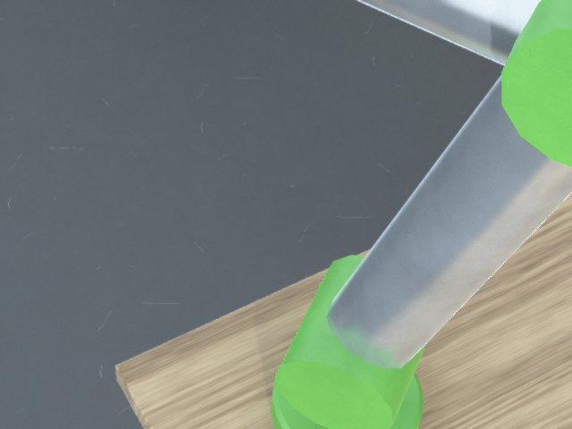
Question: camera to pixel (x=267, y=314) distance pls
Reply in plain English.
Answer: The camera is separated from pixel (x=267, y=314) by 107.2cm.

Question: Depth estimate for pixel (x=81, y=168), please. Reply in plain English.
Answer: From the viewpoint of this photo, pixel (x=81, y=168) is 221.6cm away.

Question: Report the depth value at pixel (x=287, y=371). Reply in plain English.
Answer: In camera coordinates, pixel (x=287, y=371) has a depth of 89.2cm.

